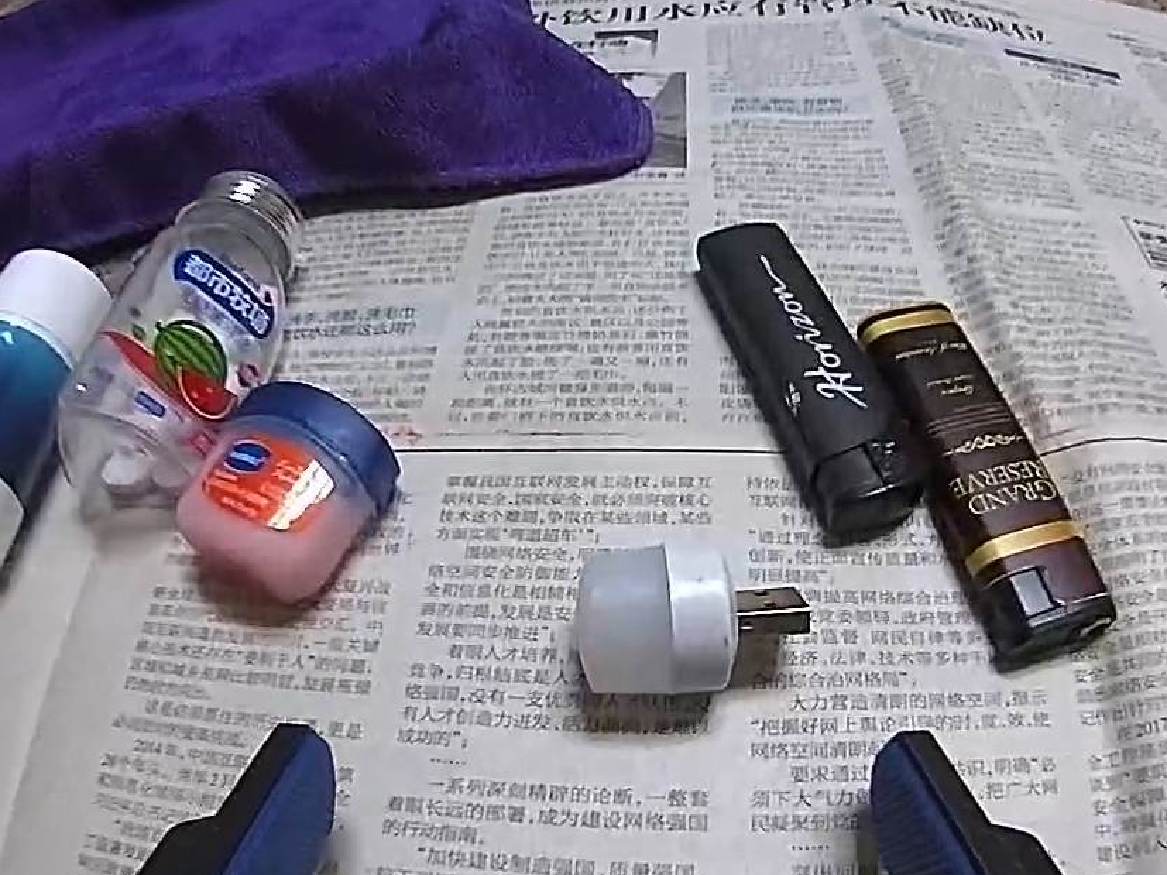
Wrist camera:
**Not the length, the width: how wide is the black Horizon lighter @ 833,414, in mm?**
24mm

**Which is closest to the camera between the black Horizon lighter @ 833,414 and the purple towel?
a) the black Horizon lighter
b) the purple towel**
a) the black Horizon lighter

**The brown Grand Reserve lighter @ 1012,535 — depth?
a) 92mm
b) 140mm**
b) 140mm

